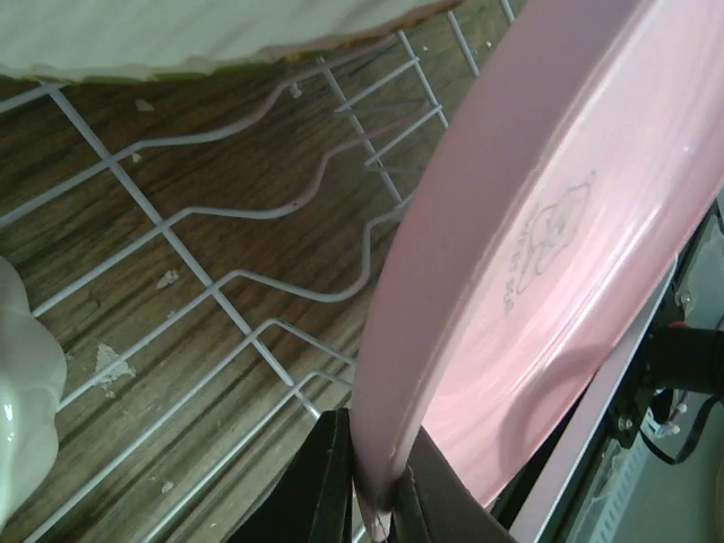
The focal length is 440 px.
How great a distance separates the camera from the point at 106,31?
0.080 metres

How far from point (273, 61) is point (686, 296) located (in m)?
0.616

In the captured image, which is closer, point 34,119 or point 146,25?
point 146,25

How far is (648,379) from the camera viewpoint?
449 mm

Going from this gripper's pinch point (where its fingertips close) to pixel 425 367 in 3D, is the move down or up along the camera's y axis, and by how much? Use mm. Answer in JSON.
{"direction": "up", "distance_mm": 22}

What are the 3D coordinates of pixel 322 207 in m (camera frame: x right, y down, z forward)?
(-0.024, -0.037, 0.242)

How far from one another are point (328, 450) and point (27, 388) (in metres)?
0.104

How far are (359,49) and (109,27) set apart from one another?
0.668 feet

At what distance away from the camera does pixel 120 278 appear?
18.3 centimetres

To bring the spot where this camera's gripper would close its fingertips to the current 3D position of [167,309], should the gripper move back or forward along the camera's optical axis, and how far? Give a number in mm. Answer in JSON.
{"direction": "forward", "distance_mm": 98}

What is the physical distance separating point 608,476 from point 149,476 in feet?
1.349

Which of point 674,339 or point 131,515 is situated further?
point 674,339

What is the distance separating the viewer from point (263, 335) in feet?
0.720

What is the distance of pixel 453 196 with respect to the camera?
2.47 inches

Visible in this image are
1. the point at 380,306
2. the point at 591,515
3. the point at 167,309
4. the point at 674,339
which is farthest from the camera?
the point at 674,339

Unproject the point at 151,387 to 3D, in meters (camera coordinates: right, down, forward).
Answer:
(-0.092, 0.048, 0.189)

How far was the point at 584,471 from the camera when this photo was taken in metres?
0.394

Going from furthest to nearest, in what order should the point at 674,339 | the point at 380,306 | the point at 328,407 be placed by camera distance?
the point at 674,339 → the point at 328,407 → the point at 380,306

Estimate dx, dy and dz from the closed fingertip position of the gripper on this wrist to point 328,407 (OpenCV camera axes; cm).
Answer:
(-2.1, 3.7, 14.5)

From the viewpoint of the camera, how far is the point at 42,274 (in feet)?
0.549

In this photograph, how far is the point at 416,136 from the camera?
11.15 inches

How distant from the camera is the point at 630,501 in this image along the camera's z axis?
0.445 metres

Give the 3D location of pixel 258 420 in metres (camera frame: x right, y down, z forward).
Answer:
(-0.053, 0.071, 0.217)

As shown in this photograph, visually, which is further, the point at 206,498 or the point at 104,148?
the point at 206,498

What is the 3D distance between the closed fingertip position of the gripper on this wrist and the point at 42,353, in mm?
117

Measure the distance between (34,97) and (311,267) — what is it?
135mm

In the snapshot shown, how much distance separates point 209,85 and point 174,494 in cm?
18.7
